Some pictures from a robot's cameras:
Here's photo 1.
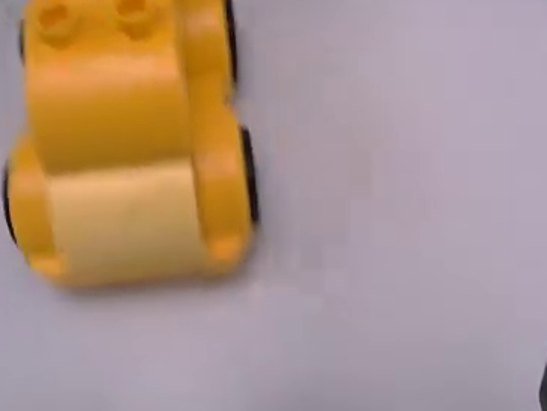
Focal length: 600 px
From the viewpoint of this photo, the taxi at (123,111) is 0.124 m away.
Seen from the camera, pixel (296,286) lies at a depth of 0.159 m.
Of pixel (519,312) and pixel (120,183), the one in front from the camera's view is pixel (120,183).
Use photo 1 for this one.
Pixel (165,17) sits 0.130 m from the camera.
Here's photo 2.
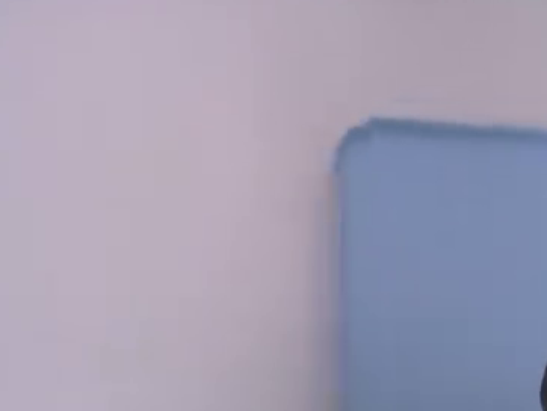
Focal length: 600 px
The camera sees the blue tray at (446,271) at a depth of 0.326 m.
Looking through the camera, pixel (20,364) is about 0.289 m away.
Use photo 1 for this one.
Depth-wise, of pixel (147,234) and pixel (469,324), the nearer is pixel (147,234).
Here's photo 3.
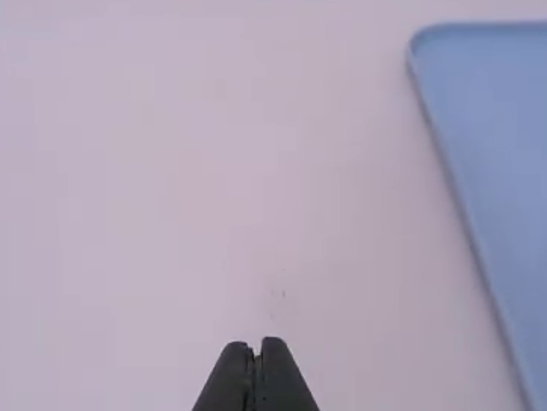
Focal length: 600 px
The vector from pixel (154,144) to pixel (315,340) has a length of 0.150 m.
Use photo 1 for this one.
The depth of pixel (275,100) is 0.185 m.
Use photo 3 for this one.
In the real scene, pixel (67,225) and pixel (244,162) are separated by 0.099 m, point to point.
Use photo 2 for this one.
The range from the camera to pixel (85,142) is 0.350 m.
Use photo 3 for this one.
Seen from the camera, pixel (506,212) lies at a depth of 0.302 m.
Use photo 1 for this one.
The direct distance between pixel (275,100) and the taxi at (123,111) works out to 0.070 m.
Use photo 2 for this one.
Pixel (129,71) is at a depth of 0.378 m.
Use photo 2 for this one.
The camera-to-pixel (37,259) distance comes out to 0.314 m.
